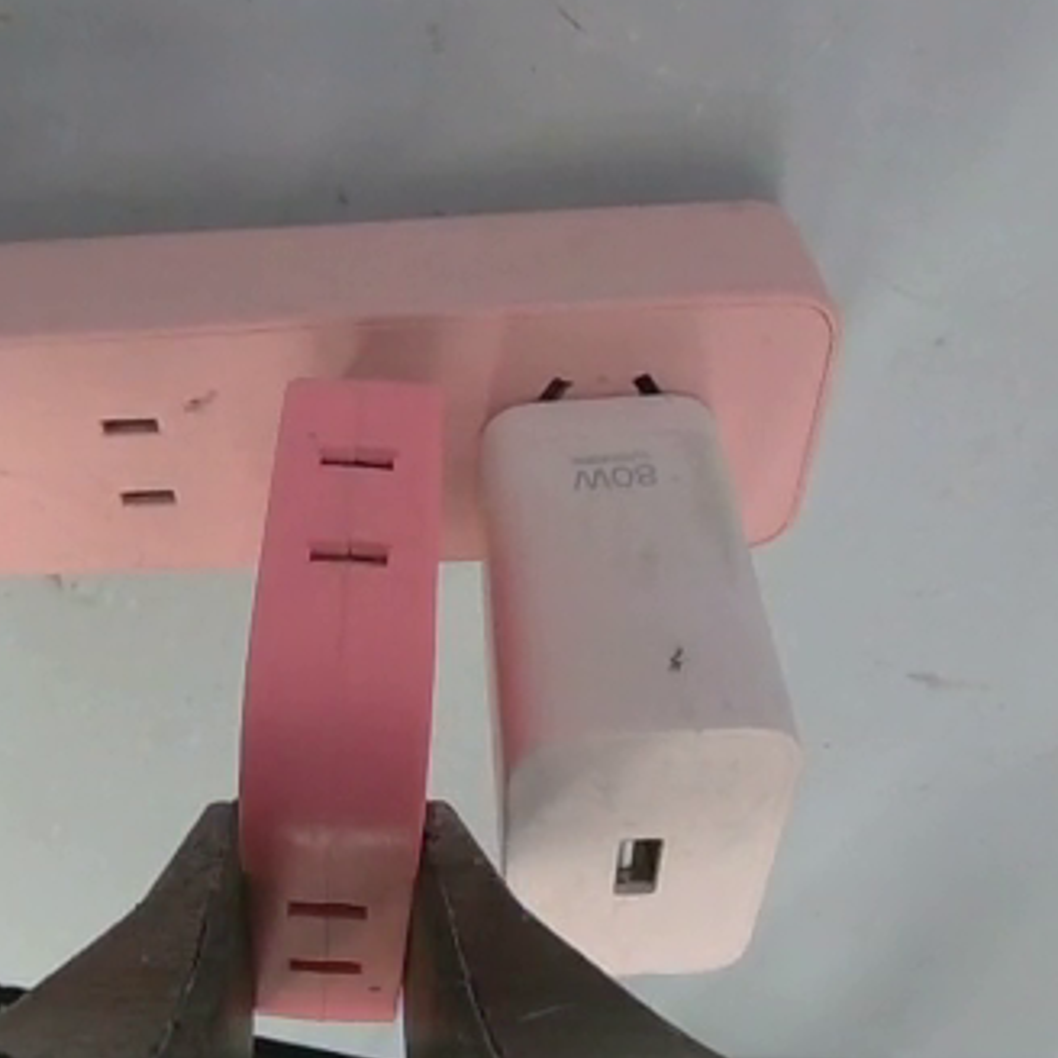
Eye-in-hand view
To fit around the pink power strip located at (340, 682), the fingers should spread 1.8 cm.
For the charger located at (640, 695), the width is 3.1 cm.
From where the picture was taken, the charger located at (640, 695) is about 13.8 cm away.
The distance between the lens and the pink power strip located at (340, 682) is 11.8 cm.
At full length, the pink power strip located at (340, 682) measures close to 6.9 cm.
